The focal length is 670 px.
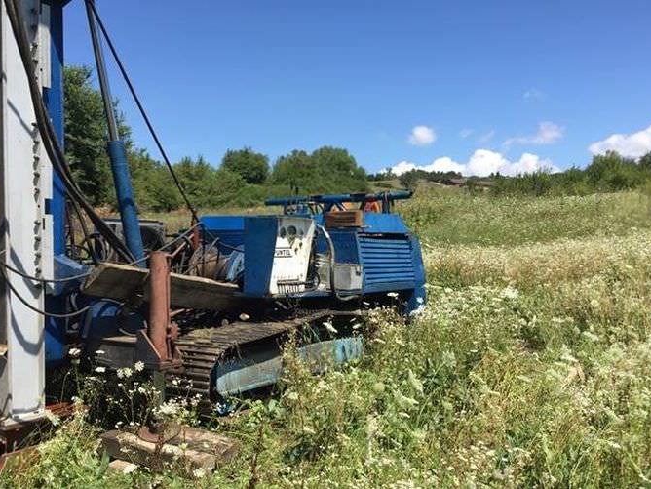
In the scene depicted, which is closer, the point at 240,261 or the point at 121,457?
the point at 121,457

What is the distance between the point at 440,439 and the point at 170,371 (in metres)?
1.69

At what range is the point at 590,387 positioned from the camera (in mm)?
3885

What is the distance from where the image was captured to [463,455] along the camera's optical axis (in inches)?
126

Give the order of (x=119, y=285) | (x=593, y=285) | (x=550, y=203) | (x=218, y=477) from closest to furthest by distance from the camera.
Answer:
1. (x=218, y=477)
2. (x=119, y=285)
3. (x=593, y=285)
4. (x=550, y=203)

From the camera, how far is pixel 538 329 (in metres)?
7.47

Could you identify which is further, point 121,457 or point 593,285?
point 593,285

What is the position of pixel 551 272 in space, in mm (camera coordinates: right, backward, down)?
(3395, -10214, 426)

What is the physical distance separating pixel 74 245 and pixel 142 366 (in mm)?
1676

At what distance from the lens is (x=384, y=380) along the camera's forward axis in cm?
494

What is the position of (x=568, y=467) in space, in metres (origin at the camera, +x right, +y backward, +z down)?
(1.18, -3.31, 1.08)

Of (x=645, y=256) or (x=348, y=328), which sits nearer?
(x=348, y=328)

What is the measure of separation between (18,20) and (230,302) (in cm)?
250

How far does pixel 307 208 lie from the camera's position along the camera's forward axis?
666cm

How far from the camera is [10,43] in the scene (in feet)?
12.0

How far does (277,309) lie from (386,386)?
1124mm

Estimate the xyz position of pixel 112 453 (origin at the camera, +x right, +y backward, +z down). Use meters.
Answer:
(-1.20, -3.75, 1.18)

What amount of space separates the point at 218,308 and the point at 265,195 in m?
44.4

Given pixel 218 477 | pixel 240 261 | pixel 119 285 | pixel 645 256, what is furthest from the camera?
pixel 645 256

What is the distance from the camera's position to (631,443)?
3308mm

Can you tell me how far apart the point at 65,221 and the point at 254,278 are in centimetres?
140

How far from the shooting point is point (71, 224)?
5.06m

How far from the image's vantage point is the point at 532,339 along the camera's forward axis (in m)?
7.40
